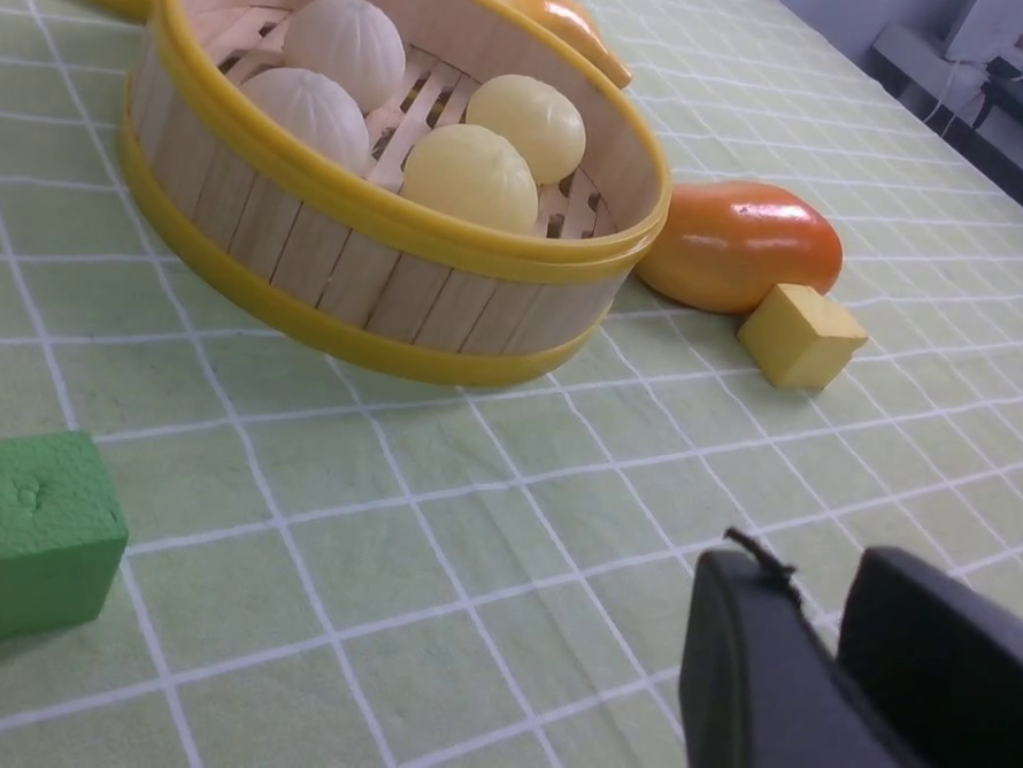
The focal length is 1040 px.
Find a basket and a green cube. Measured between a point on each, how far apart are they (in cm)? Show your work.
Basket: pixel (441, 300), depth ≈ 35.0 cm
Green cube: pixel (23, 522), depth ≈ 23.1 cm
Difference in the image plane ≈ 11.2 cm
Depth difference = 35.0 − 23.1 = 11.9 cm
Distance = √(difference in the image plane² + depth difference²) = √(11.2² + 11.9²) = 16.3 cm
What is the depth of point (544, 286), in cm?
35.9
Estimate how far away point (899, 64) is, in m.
1.19
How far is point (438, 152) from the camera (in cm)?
38.2
